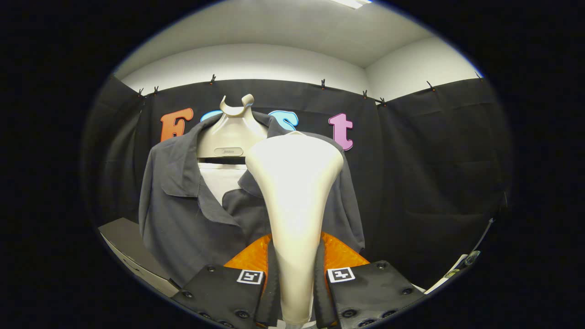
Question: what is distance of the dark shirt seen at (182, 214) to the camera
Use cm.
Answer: 18.7 cm or so.

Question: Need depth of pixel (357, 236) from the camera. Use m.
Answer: Maybe 0.213 m.

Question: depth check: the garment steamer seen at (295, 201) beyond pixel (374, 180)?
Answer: No.

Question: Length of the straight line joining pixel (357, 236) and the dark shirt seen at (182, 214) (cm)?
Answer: Looks like 29.7 cm.

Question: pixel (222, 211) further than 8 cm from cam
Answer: Yes.

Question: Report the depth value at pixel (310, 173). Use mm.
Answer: It's 120 mm away.

